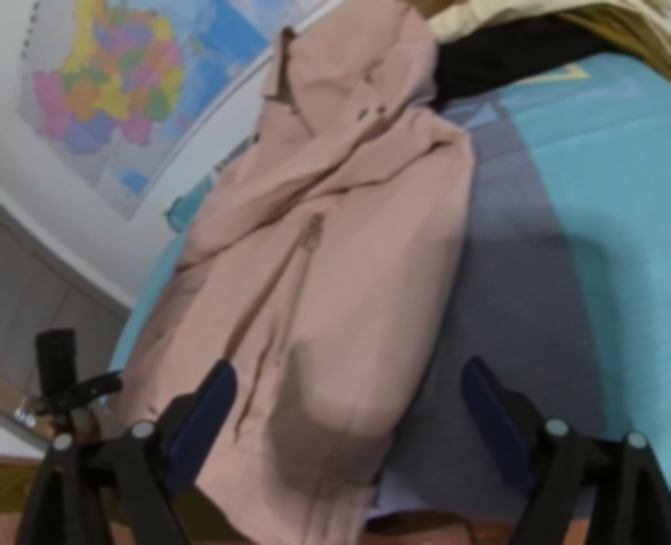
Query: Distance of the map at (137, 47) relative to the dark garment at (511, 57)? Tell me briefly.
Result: They're about 659 mm apart.
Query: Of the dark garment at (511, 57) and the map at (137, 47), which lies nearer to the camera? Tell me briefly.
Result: The dark garment is nearer the lens.
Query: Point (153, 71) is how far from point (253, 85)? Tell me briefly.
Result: roughly 236 mm
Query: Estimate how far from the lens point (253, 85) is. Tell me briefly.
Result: Roughly 509 mm.
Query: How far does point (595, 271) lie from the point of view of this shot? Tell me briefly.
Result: Approximately 103 mm.
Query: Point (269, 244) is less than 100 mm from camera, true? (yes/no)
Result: no
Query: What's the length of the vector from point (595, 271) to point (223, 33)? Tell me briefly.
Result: Roughly 613 mm in a straight line.
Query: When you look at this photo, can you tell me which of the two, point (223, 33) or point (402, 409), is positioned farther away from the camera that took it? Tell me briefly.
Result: Point (223, 33) is further away.
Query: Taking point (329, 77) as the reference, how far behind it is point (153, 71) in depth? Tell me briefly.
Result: Roughly 200 mm farther from the camera.
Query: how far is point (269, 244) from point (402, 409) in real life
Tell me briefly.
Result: Best guess: 203 mm.
